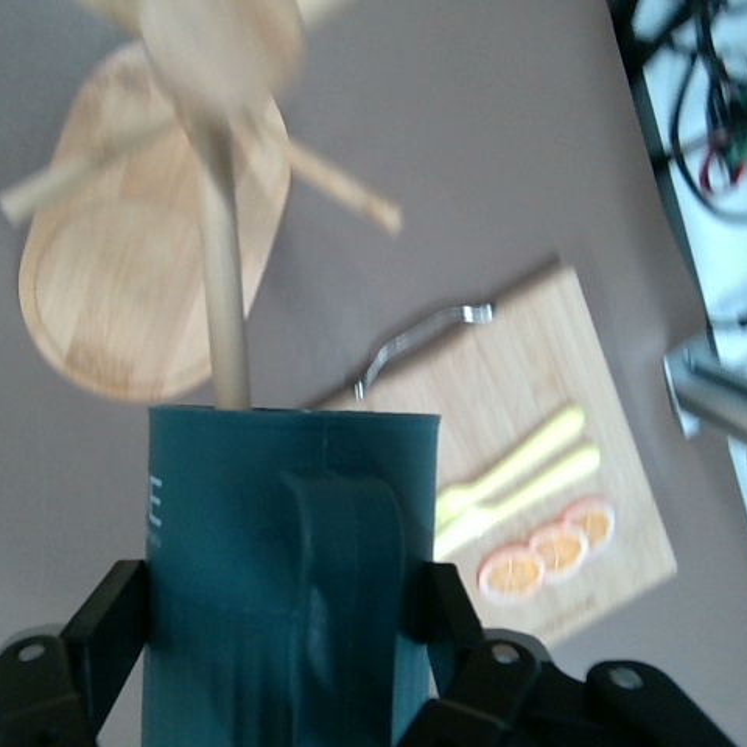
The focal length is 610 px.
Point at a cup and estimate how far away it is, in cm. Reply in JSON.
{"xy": [291, 517], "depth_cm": 11.8}
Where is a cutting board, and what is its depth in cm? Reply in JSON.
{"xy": [501, 374], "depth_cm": 44.4}
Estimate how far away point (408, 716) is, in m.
0.128
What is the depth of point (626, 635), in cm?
60.4
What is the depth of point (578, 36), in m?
0.385
